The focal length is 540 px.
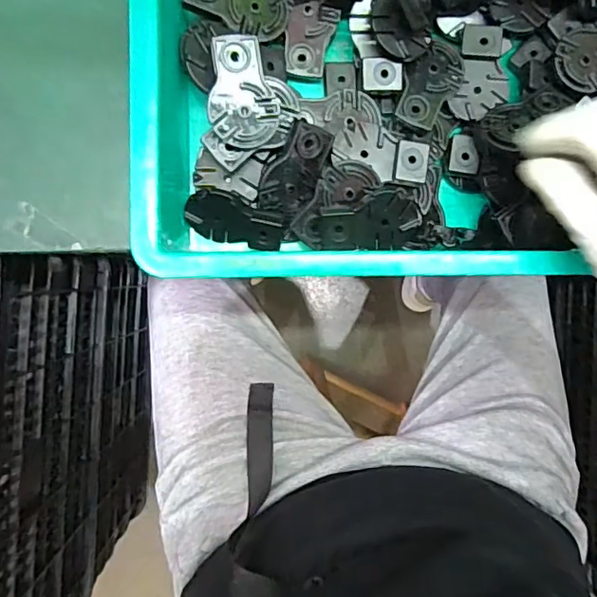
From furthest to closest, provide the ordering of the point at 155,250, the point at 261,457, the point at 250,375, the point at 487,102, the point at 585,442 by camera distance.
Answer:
1. the point at 585,442
2. the point at 250,375
3. the point at 261,457
4. the point at 487,102
5. the point at 155,250

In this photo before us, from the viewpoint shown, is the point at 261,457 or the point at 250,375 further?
the point at 250,375

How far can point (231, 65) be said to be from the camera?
1.043 ft

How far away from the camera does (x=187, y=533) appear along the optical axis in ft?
1.686

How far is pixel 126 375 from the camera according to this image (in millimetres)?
929

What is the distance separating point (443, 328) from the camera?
631 millimetres

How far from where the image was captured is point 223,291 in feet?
2.005

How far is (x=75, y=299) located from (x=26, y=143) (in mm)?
380

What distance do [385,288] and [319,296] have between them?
5.48 inches

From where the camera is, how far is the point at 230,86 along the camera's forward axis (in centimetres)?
32.0

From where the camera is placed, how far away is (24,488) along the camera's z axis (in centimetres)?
61.5

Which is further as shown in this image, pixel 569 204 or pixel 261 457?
pixel 261 457

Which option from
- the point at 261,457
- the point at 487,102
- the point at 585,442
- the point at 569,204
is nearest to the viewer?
the point at 569,204

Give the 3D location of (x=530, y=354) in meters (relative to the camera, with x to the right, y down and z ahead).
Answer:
(0.255, 0.060, 0.563)

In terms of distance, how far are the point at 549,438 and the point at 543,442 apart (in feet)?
0.037

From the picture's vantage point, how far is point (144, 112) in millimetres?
294

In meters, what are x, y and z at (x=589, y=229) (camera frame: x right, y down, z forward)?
(0.149, -0.035, 0.257)

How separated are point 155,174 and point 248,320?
1.064 feet

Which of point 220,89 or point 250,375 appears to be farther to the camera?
point 250,375

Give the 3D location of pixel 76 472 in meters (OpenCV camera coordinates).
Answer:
(-0.288, 0.230, 0.763)

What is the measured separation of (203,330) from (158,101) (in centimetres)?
31.8

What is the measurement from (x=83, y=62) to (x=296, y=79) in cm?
14.1

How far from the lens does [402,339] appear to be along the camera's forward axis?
1104 mm
